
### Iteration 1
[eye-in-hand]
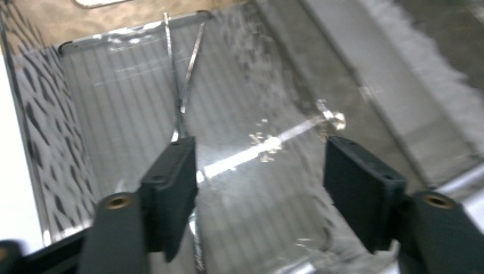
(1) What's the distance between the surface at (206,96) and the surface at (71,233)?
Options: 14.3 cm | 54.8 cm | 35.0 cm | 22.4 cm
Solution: 14.3 cm
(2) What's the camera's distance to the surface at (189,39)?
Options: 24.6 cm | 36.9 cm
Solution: 24.6 cm

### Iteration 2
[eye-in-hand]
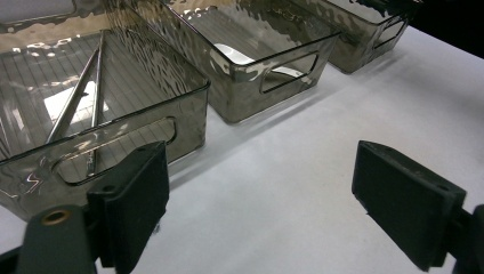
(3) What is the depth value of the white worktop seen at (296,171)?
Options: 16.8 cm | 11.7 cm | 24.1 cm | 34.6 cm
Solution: 24.1 cm
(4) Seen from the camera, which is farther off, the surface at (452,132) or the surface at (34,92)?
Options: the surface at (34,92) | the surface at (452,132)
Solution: the surface at (452,132)
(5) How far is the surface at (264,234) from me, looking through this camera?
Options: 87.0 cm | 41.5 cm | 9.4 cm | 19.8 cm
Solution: 19.8 cm
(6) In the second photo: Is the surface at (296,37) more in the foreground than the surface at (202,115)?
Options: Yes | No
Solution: No
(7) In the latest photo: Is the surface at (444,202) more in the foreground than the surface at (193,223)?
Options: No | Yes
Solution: Yes
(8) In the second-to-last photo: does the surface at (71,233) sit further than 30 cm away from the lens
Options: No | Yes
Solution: No
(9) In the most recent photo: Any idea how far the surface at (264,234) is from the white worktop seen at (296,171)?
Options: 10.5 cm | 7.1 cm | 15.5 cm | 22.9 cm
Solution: 7.1 cm
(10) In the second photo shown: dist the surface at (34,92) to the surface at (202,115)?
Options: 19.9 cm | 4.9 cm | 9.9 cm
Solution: 19.9 cm
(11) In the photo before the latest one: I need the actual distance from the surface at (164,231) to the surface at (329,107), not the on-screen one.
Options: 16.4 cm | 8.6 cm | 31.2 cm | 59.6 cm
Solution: 16.4 cm
